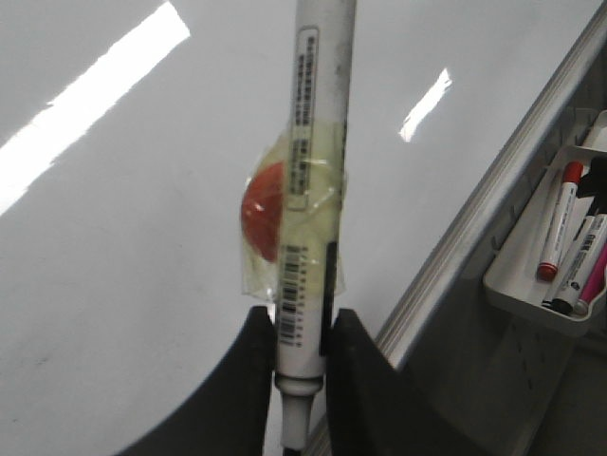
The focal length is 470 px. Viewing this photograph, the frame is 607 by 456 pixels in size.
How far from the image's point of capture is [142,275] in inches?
8.86

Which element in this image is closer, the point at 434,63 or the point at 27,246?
the point at 27,246

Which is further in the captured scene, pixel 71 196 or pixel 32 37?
pixel 32 37

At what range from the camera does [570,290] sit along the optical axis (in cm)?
37.4

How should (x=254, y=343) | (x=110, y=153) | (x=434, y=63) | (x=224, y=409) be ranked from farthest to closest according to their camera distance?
(x=434, y=63)
(x=110, y=153)
(x=254, y=343)
(x=224, y=409)

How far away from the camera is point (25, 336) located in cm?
20.4

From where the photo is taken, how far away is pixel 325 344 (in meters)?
0.104

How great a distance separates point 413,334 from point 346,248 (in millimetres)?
57

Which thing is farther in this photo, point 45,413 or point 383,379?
point 45,413

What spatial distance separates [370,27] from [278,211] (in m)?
0.236

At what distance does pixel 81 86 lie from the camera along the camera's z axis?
0.248m

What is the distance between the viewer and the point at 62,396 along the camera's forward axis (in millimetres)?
200

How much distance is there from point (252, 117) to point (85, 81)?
8.9 centimetres

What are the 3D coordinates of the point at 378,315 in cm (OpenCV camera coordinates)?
(4.0, 5.7, 25.1)

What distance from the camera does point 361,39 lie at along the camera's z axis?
307 millimetres

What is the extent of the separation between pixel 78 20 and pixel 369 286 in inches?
8.50

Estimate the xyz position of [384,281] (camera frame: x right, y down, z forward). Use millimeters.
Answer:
(44, 40, 258)

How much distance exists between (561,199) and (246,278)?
0.418m

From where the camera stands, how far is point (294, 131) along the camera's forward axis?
10.3cm

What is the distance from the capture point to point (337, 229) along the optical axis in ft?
0.343

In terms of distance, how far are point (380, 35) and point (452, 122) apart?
75mm

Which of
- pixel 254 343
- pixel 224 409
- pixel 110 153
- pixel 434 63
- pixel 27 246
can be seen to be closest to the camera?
pixel 224 409

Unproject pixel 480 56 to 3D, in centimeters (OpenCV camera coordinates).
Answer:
(12.3, -10.7, 33.0)
